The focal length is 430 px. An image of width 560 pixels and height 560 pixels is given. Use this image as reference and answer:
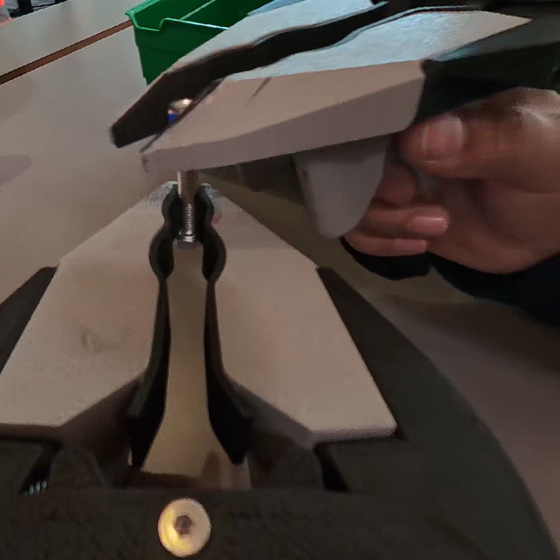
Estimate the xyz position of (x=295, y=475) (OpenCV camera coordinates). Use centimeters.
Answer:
(0.0, 2.5, 6.3)

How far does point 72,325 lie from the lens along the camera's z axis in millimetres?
76

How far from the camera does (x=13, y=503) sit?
5.0 cm

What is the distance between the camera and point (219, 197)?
0.12 m

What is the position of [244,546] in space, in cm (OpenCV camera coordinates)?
(-0.5, 2.9, 5.3)

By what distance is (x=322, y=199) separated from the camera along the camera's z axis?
127 mm

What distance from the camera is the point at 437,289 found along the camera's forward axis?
0.919 feet

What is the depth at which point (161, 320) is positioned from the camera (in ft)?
0.27

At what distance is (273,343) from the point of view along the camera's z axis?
81mm

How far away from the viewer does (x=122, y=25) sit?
0.54 m

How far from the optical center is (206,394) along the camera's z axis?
0.21 m
